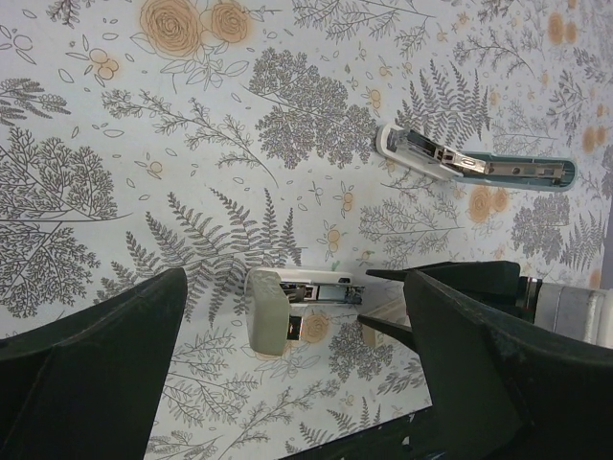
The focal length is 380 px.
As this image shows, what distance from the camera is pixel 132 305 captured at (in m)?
0.103

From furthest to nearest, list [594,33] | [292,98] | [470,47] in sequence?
[594,33] > [470,47] > [292,98]

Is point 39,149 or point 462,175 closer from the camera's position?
point 39,149

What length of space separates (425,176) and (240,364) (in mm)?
253

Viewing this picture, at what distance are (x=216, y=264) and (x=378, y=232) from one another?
160mm

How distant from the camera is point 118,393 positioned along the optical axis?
3.73 inches

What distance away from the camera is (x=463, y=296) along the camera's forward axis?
0.113m

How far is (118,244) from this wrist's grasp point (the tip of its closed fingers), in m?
0.147

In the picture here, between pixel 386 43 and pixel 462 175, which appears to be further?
pixel 462 175

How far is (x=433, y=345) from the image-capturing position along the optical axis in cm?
11.9

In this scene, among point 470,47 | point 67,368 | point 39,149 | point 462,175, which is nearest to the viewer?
point 67,368

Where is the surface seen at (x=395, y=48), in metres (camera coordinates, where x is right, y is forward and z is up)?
(0.088, 0.343, 0.170)

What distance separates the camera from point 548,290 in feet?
0.705

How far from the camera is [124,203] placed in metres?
0.240

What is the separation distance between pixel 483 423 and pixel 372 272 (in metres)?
0.230

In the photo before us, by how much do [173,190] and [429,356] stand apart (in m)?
0.196

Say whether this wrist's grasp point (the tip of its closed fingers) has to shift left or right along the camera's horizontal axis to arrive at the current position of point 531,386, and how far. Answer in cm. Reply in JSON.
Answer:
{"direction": "right", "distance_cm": 4.5}

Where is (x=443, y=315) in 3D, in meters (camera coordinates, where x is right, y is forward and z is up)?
(0.043, 0.111, -0.024)

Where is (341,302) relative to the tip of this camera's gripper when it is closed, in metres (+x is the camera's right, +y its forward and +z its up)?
(0.036, 0.161, -0.039)

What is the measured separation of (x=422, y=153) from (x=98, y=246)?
271 millimetres

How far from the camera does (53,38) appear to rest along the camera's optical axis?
0.211 metres

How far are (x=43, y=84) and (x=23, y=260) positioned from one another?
0.332ft

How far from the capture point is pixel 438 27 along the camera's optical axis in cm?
36.9

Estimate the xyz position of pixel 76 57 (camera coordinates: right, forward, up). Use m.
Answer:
(-0.131, 0.218, 0.103)

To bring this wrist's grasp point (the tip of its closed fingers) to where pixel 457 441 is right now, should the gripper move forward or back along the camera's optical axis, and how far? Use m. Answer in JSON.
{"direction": "back", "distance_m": 0.047}

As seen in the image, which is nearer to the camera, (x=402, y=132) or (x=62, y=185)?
(x=62, y=185)

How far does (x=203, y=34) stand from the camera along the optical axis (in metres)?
0.254
